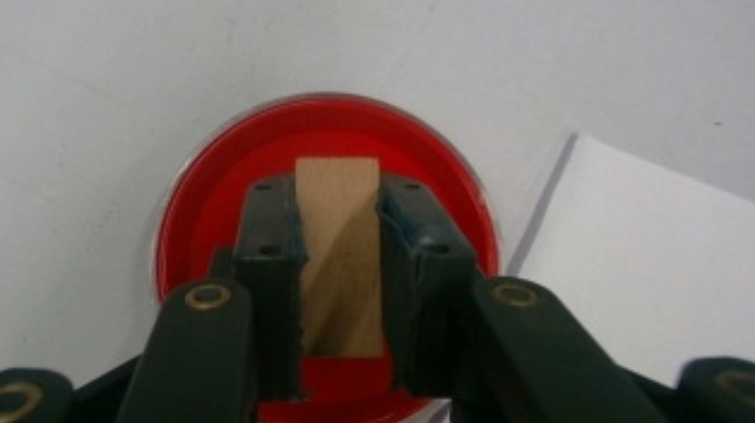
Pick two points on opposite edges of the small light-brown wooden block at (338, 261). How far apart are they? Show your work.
True size ≈ 3.8 cm
Edges: (337, 159), (340, 353)
Apparent size = √((340 − 337)² + (353 − 159)²) = 194 px
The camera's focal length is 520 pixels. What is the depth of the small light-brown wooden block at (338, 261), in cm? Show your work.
Distance = focal length × true size ÷ apparent size = 520 × 3.8 ÷ 194 = 10.2 cm
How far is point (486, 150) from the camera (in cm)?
13.3
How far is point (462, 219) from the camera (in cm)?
11.8
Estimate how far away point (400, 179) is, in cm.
10.5
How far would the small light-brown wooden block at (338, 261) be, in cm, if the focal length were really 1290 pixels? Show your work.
Distance = focal length × true size ÷ apparent size = 1290 × 3.8 ÷ 194 = 25.3 cm
